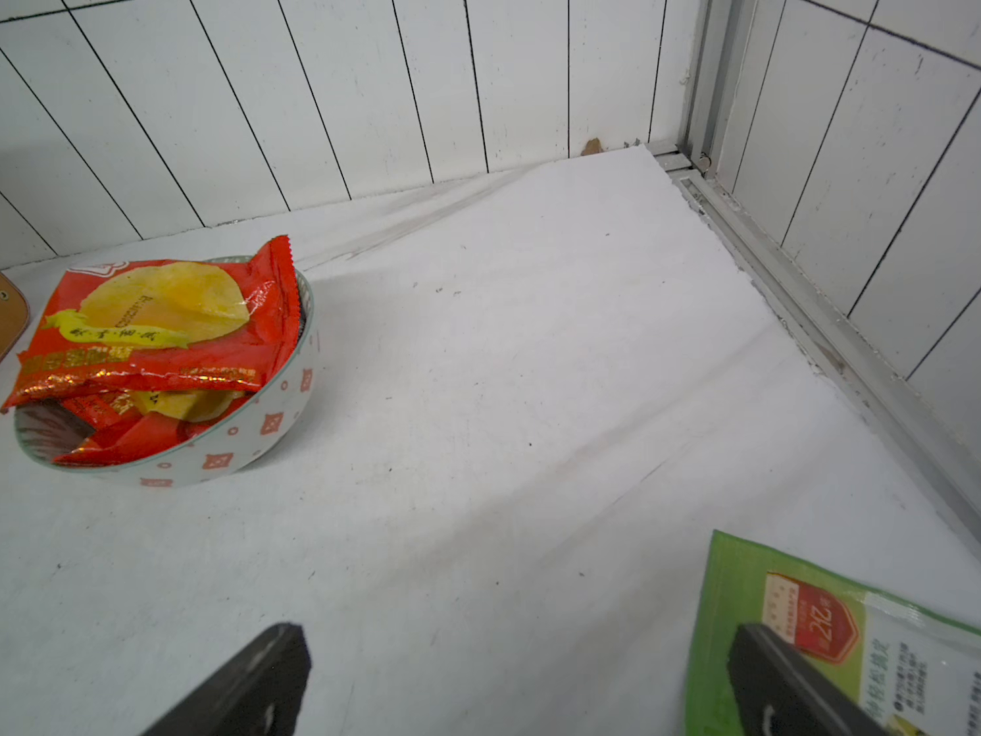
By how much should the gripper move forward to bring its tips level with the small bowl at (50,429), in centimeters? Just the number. 7.2
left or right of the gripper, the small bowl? left
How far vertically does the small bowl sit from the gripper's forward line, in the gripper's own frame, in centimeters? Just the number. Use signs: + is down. -0.7
